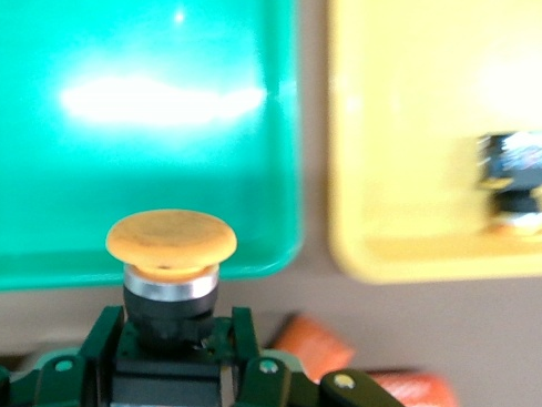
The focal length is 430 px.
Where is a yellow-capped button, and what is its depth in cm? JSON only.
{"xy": [174, 246], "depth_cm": 12.7}
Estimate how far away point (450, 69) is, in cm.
31.4
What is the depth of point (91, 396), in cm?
11.6
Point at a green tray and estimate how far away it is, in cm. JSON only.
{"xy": [102, 58], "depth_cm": 30.0}
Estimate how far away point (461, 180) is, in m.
0.324
